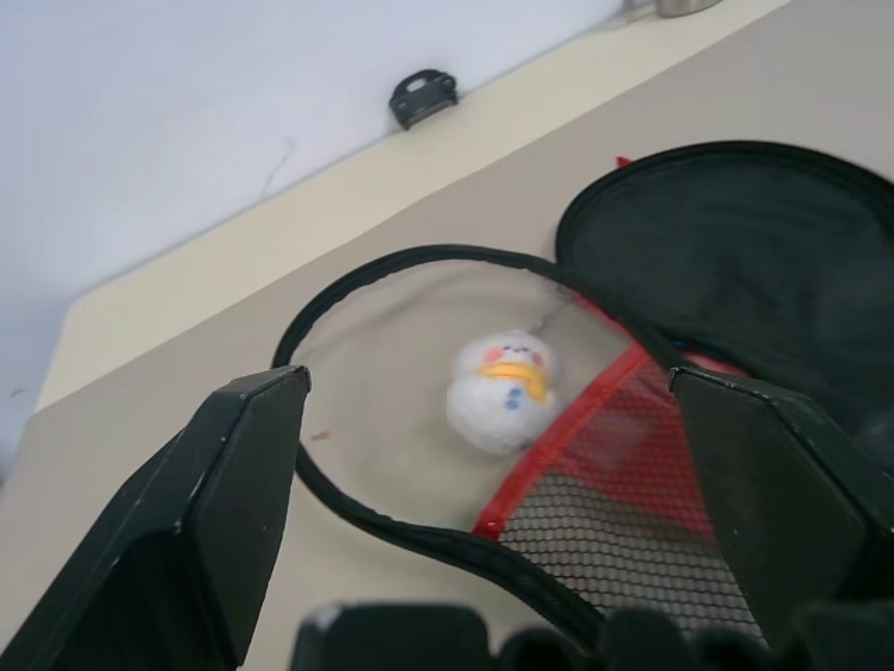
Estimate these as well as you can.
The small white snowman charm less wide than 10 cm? yes
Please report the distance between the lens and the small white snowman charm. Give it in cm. Estimated at 25.4 cm.
